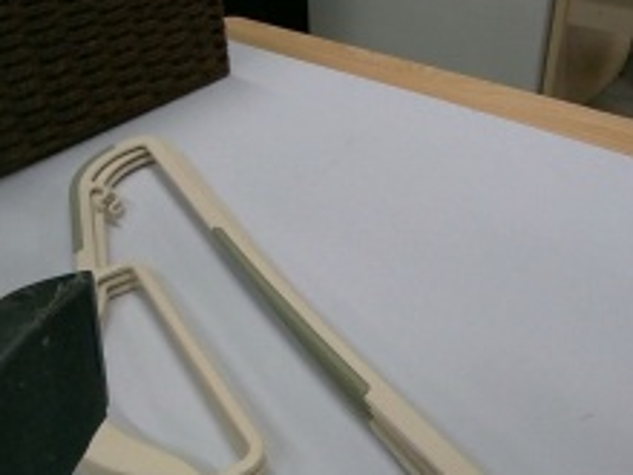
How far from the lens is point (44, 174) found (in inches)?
17.72

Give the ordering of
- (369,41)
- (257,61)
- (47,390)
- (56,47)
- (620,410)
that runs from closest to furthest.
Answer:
(47,390), (620,410), (56,47), (257,61), (369,41)

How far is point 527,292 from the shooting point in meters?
0.320

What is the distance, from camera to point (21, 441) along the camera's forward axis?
7.2 centimetres

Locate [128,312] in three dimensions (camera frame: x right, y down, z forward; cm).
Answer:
(-9.9, 3.9, 33.0)

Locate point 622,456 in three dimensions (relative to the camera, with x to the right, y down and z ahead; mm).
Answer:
(122, 87, 241)

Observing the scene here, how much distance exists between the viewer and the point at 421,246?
35.7 cm

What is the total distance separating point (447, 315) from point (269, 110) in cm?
26.2

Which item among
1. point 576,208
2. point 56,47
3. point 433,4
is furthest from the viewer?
point 433,4

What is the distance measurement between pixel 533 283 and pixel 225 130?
264 mm

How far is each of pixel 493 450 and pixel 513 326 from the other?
2.85 inches

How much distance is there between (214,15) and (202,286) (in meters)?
0.283

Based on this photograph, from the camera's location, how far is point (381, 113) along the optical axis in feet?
1.611

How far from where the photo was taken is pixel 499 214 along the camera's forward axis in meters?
0.375

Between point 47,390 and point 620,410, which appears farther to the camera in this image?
point 620,410

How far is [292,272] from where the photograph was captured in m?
0.347

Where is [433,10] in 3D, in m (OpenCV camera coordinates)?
(0.295, -0.573, 1.585)

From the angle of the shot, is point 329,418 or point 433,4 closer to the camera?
point 329,418

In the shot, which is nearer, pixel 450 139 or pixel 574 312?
pixel 574 312

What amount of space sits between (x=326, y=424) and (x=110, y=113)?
32.9 centimetres

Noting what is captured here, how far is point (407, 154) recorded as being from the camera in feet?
1.445

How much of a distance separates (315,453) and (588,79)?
170.3 centimetres

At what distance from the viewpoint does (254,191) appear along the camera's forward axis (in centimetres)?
41.4
